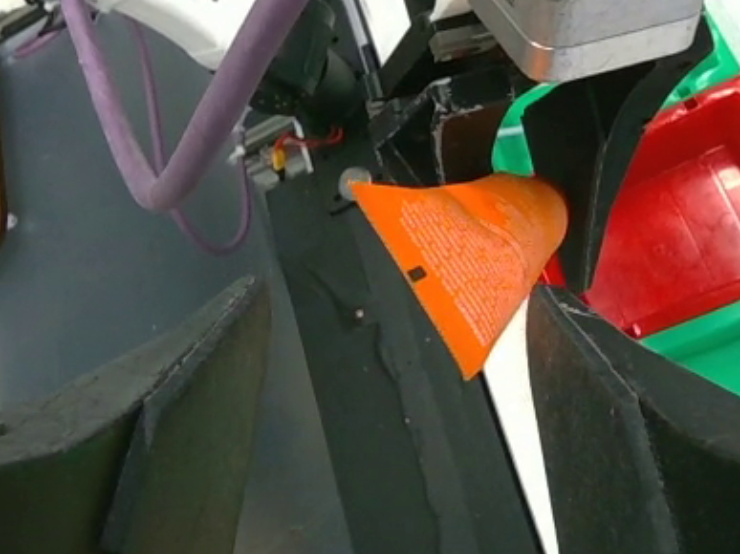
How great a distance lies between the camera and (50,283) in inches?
30.17

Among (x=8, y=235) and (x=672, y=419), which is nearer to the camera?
(x=672, y=419)

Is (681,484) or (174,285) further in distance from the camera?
(174,285)

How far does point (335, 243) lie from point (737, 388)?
1.038ft

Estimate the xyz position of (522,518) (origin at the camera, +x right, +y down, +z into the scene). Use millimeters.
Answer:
(103, 162, 517)

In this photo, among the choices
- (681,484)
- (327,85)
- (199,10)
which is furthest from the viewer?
(327,85)

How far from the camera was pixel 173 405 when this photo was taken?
9.2 cm

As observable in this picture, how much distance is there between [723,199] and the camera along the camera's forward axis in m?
0.49

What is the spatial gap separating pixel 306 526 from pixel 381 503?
6.5 centimetres

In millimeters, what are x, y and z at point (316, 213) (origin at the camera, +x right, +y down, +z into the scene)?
(-45, -55, 635)

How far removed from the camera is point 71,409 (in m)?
0.09

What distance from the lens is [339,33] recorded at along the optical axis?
2.175 ft

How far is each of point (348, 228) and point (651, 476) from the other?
0.55m

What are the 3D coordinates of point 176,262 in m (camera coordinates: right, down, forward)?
(-0.175, -0.014, 0.696)

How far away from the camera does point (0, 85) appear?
2.827 ft

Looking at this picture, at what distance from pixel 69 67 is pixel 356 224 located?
0.42 m

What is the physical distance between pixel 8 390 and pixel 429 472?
44.9 centimetres

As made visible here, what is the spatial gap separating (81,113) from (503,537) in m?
0.59

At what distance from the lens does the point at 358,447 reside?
580 mm

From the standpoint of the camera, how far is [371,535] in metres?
0.56

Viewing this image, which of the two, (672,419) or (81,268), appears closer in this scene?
(672,419)

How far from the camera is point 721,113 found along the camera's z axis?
1.447 ft

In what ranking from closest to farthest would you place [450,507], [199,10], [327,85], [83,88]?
[199,10], [450,507], [327,85], [83,88]
